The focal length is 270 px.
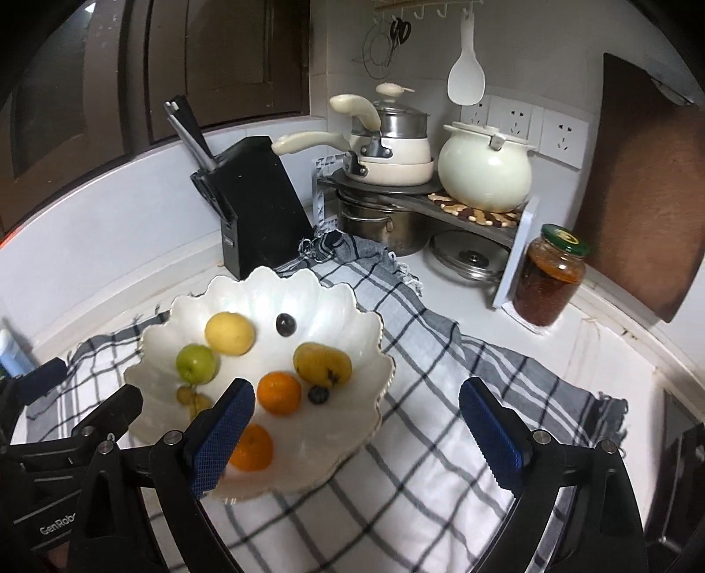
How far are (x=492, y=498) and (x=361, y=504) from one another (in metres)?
0.127

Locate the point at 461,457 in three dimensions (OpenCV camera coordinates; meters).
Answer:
(0.105, 0.155, 0.226)

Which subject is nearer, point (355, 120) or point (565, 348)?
point (565, 348)

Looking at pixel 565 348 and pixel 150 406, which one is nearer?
pixel 150 406

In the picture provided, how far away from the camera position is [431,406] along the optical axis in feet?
0.904

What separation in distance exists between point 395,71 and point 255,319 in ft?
1.879

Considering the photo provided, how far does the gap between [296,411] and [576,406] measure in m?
0.350

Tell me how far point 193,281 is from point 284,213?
219 millimetres

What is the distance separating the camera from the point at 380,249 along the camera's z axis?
46.7 cm

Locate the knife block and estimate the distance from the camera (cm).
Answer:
(260, 199), 38.2 cm

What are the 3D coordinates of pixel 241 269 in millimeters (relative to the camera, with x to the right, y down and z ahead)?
(-193, -57, 424)

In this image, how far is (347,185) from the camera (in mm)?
450

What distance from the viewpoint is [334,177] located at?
1.592ft

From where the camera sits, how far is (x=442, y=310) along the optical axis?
40.3cm

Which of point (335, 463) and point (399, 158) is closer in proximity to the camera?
point (335, 463)

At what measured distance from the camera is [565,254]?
0.292m

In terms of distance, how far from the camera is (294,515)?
0.184m

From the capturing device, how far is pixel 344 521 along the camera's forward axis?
0.182 m
